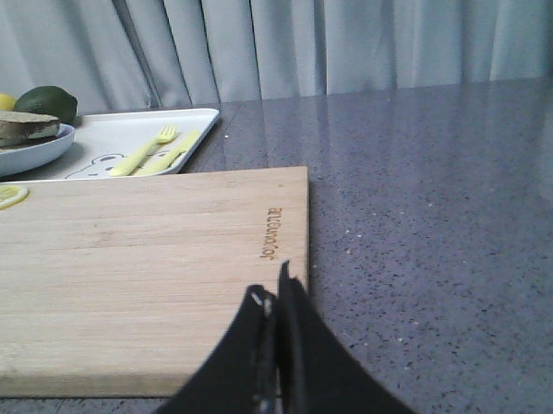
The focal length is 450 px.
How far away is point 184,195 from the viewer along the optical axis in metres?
0.374

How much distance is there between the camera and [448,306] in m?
0.251

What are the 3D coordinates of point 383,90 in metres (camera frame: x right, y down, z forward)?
(0.170, -0.185, 0.722)

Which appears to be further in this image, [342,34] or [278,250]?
[342,34]

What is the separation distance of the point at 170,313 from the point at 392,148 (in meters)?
0.323

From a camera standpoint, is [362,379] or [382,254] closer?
[362,379]

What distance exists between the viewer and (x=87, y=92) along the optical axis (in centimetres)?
77.0

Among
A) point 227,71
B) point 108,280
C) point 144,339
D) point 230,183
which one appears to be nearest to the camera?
point 144,339

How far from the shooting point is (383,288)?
0.270 meters

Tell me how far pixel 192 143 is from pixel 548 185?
0.348 m

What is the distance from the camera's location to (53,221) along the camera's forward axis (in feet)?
1.148

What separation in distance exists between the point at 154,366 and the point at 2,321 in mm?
101

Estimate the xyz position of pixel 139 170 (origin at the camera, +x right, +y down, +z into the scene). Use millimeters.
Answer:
(-144, -39, 476)

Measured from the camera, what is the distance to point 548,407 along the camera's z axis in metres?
0.190

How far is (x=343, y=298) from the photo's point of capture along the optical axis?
264 mm

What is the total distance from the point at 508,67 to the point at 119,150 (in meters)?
0.577

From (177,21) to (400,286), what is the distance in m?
0.596

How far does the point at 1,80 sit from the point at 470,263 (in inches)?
31.80

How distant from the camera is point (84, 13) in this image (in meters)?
0.707

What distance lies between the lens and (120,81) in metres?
0.758

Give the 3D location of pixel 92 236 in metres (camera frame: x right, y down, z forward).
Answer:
(-0.130, 0.021, 0.322)

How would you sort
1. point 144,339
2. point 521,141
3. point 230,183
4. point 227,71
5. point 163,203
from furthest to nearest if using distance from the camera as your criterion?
point 227,71
point 521,141
point 230,183
point 163,203
point 144,339
